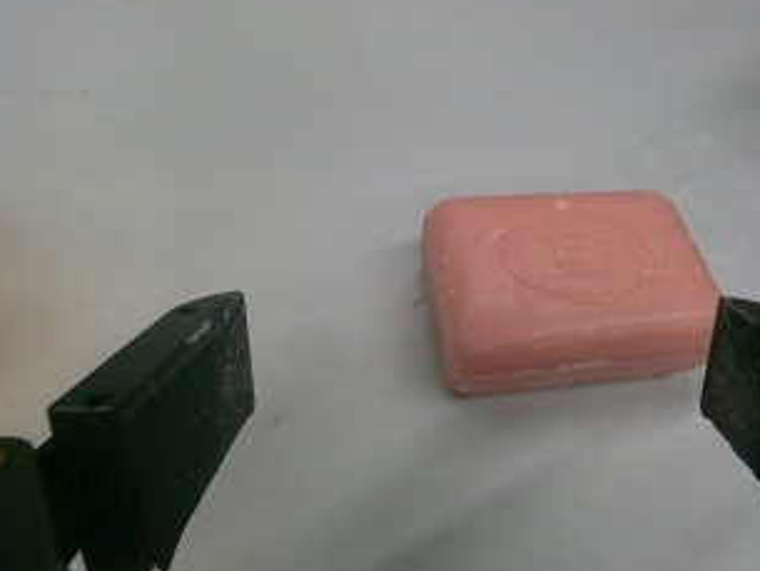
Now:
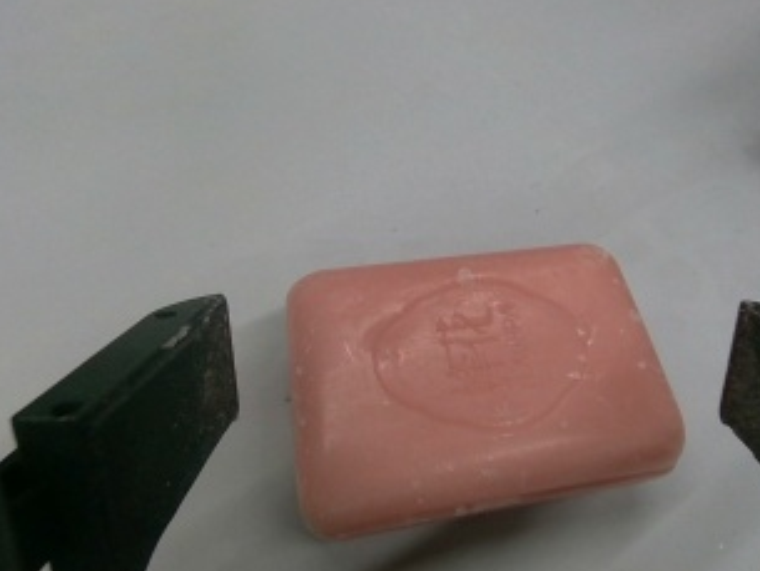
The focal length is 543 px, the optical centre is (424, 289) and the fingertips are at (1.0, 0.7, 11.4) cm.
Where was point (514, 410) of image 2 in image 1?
[605, 292]
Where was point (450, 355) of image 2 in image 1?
[556, 254]
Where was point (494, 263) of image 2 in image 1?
[583, 198]
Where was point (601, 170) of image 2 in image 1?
[651, 154]
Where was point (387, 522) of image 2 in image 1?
[511, 369]
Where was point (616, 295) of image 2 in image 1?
[675, 224]
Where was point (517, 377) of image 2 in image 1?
[605, 271]
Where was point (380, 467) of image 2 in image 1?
[510, 323]
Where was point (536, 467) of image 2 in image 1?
[623, 331]
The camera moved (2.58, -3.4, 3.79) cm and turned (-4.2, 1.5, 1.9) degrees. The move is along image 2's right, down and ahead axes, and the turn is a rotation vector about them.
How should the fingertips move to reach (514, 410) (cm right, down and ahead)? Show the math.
In image 1: (605, 292)
Lens distortion: small
Without the rotation = (605, 292) rotated by (4.2, -1.5, -1.9) degrees = (589, 247)
Disparity in y = 247 - 410 = -163 px
Pixels from centre = 247 - 289 = -42 px
Depth = (focal length * move down - pixels from centre * move ahead) / disparity = (543 * (-3.4) - (-42) * 3.79) / (-163) = (-1846.2 - (-159.18)) / (-163) = -1687.02 / (-163) = 10.3 cm
Right of the camera = (x - centre x) * depth / focal length = (514 - 424) * 10.3 / 543 = 1.7 cm
Down from the camera = (y - centre y) * depth / focal length = (410 - 289) * 10.3 / 543 = 2.3 cm
From the fingertips = (right, down, depth) - fingertips = (1.7, 2.3, 10.3) - (1.0, 0.7, 11.4) = (0.7, 1.6, -1.1) cm
Is that point where the fingertips would close? maybe
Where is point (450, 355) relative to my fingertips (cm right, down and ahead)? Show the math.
In image 1: (556, 254)
Lens distortion: small
Without the rotation = (556, 254) rotated by (4.2, -1.5, -1.9) degrees = (540, 210)
Disparity in y = 210 - 355 = -145 px
Pixels from centre = 210 - 289 = -79 px
Depth = (focal length * move down - pixels from centre * move ahead) / disparity = (543 * (-3.4) - (-79) * 3.79) / (-145) = (-1846.2 - (-299.41)) / (-145) = -1546.79 / (-145) = 10.7 cm
Right of the camera = (x - centre x) * depth / focal length = (450 - 424) * 10.7 / 543 = 0.5 cm
Down from the camera = (y - centre y) * depth / focal length = (355 - 289) * 10.7 / 543 = 1.3 cm
From the fingertips = (right, down, depth) - fingertips = (0.5, 1.3, 10.7) - (1.0, 0.7, 11.4) = (-0.5, 0.6, -0.7) cm
Is that point where the fingertips would close? yes
